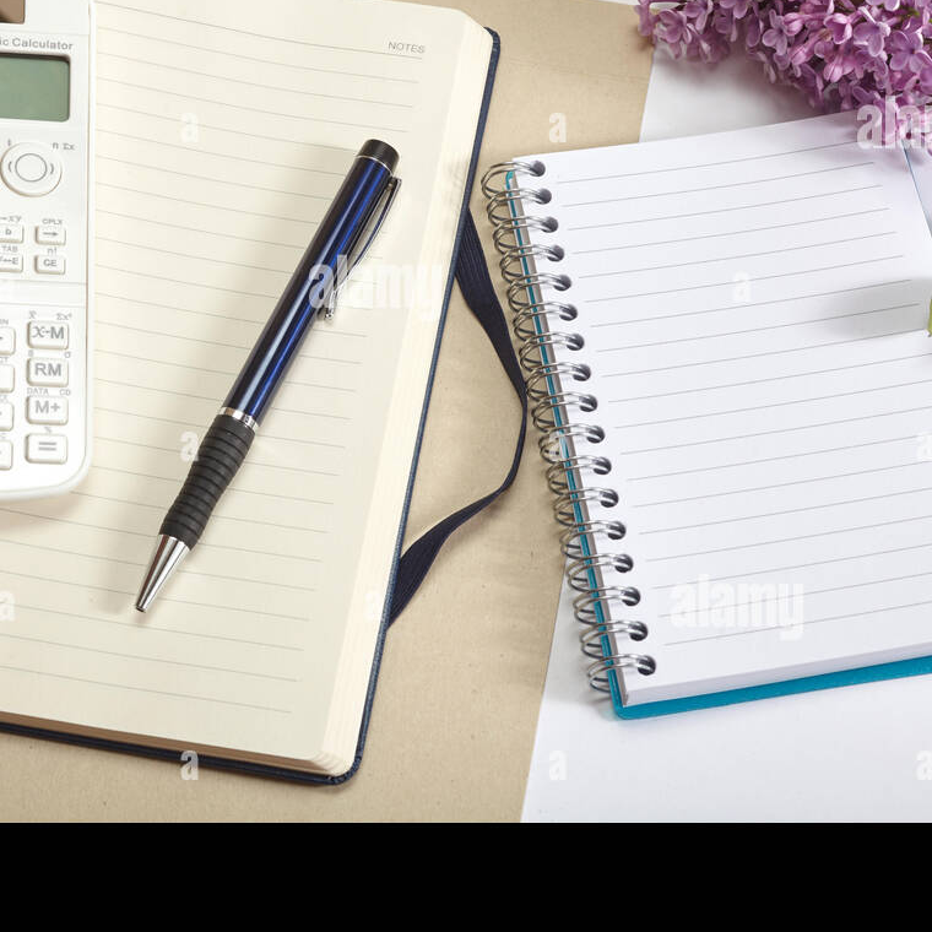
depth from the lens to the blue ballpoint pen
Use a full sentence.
The depth of the blue ballpoint pen is 42.6 centimeters.
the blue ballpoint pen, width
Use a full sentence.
Width-wise, the blue ballpoint pen comes in at 1.0 centimeters.
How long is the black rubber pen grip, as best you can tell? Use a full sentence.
In the real world, the longest dimension of the black rubber pen grip is about 3.2 centimeters.
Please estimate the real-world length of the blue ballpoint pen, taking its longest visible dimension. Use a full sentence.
Taking its longest dimension, the blue ballpoint pen measures about 12.9 centimeters.
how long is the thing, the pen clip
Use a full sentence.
At full length, the pen clip measures close to 4.1 centimeters.
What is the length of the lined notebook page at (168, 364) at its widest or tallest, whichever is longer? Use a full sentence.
In real life, the lined notebook page at (168, 364) is about 19.2 centimeters long.
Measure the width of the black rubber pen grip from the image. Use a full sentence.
The black rubber pen grip is roughly 1.0 centimeters across.
